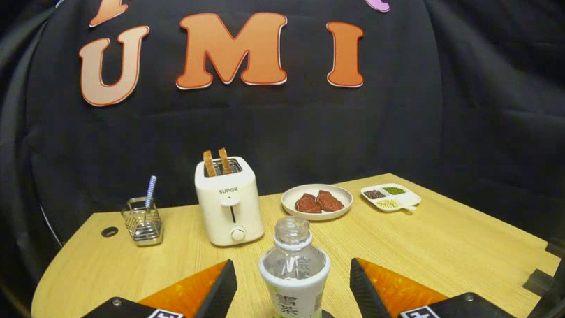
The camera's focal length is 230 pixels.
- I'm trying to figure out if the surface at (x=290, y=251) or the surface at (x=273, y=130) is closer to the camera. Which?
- The surface at (x=290, y=251) is closer.
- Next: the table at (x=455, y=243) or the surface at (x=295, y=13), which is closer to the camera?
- The closer one is the table at (x=455, y=243).
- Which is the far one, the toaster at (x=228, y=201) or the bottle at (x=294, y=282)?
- The toaster is deeper.
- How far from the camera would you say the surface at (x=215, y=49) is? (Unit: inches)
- The camera is 24.5 inches from the surface at (x=215, y=49).
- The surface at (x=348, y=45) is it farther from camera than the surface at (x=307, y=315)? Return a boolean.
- True
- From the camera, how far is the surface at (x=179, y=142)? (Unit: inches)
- It's about 25.8 inches away.
